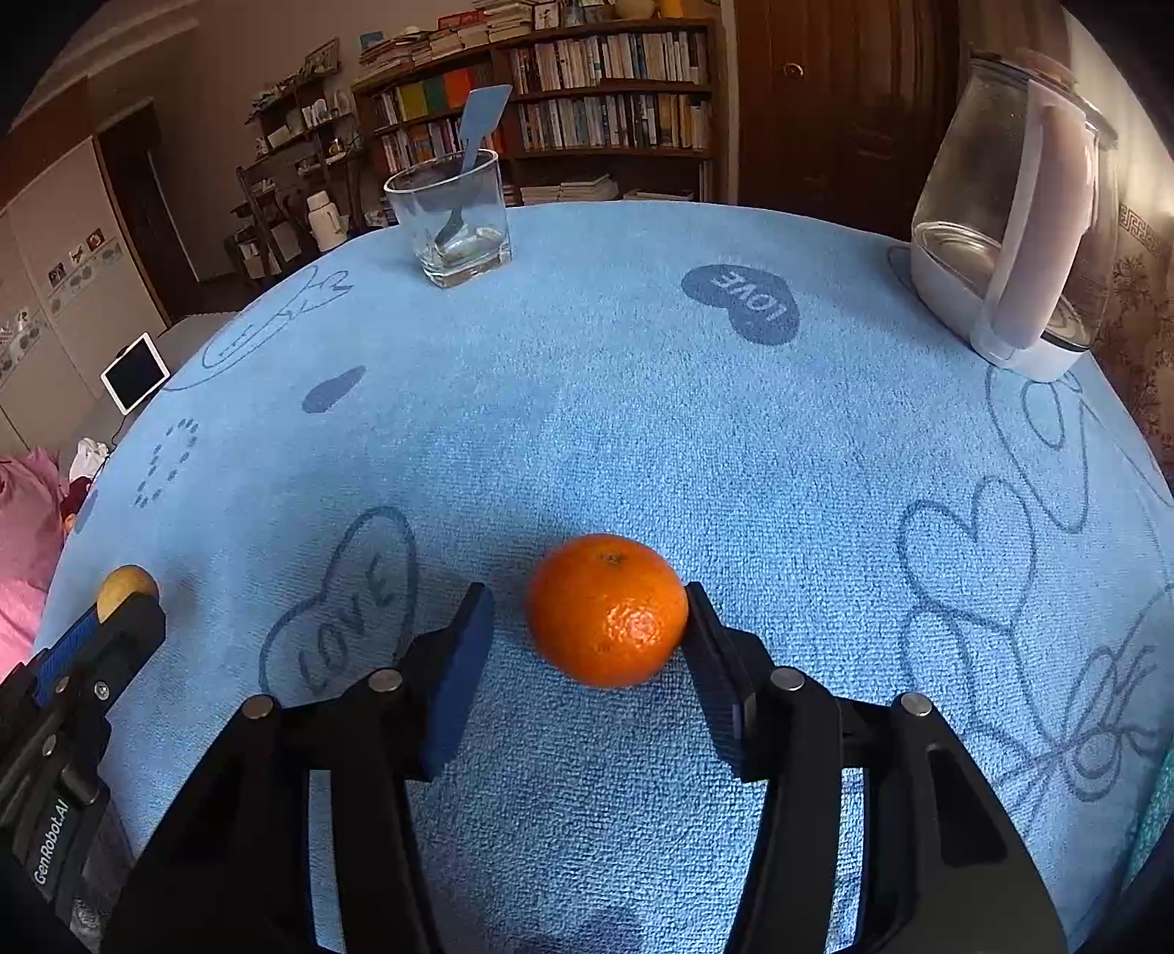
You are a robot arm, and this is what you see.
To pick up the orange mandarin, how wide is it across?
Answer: Maybe 3.8 cm.
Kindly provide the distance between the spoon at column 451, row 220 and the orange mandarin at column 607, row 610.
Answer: Roughly 24.4 cm in a straight line.
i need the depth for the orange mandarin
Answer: 9.4 cm from the camera.
